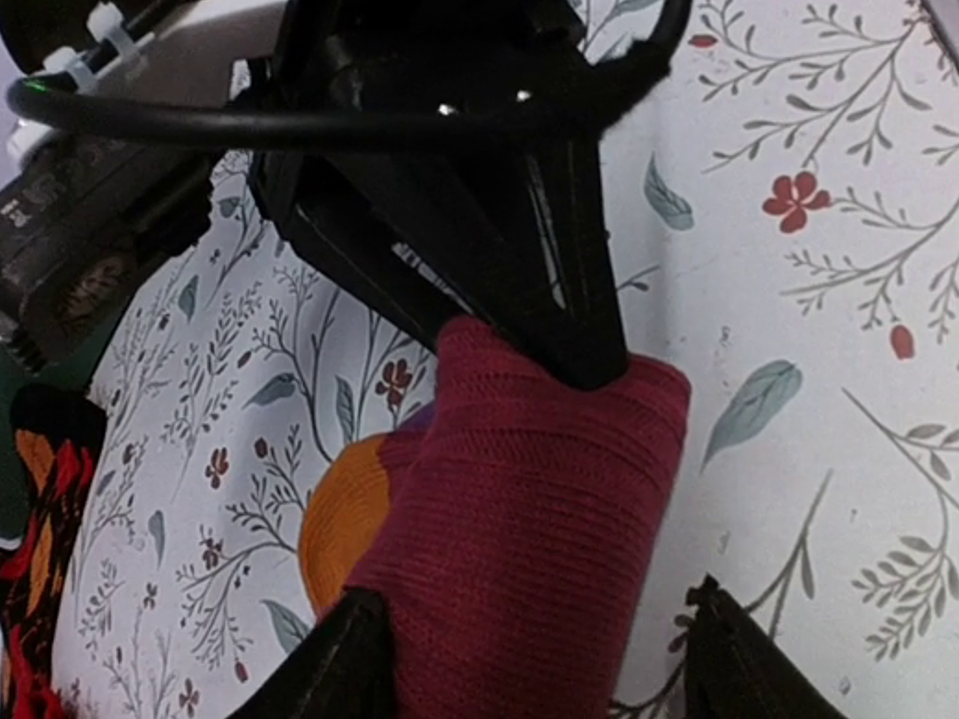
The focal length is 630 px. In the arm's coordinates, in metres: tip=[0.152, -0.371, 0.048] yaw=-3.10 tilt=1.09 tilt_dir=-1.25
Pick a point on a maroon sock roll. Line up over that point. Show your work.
Maroon sock roll: at (521, 551)
Where the gripper would land: (535, 619)
Error right in the image ≈ -0.002 m
Error up in the image ≈ 0.011 m
Image right, in the arm's axes = (cos(yaw), sin(yaw)) = (cos(-3.10), sin(-3.10)) = (-0.999, -0.042)
Image up, in the arm's axes = (-sin(yaw), cos(yaw)) = (0.042, -0.999)
Move = error right × image right + error up × image up = -0.002 × (-0.999, -0.042) + 0.011 × (0.042, -0.999) = (0.002, -0.011) m
New position = tip + move = (0.152, -0.371) + (0.002, -0.011) = (0.154, -0.382) m
Distance to move = √(0.002² + (-0.011)²) = 0.011 m
Already lined up (within 0.02 m)? 0.011 < 0.02, so yes
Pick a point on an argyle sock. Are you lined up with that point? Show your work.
Argyle sock: at (39, 514)
Where the gripper would land: (535, 619)
Error right in the image ≈ -0.356 m
Error up in the image ≈ 0.039 m
Image right, in the arm's axes = (cos(yaw), sin(yaw)) = (cos(-3.10), sin(-3.10)) = (-0.999, -0.042)
Image up, in the arm's axes = (-sin(yaw), cos(yaw)) = (0.042, -0.999)
Move = error right × image right + error up × image up = -0.356 × (-0.999, -0.042) + 0.039 × (0.042, -0.999) = (0.357, -0.024) m
New position = tip + move = (0.152, -0.371) + (0.357, -0.024) = (0.509, -0.395) m
Distance to move = √(0.357² + (-0.024)²) = 0.358 m
Lined up (within 0.02 m)? 0.358 ≥ 0.02, so no
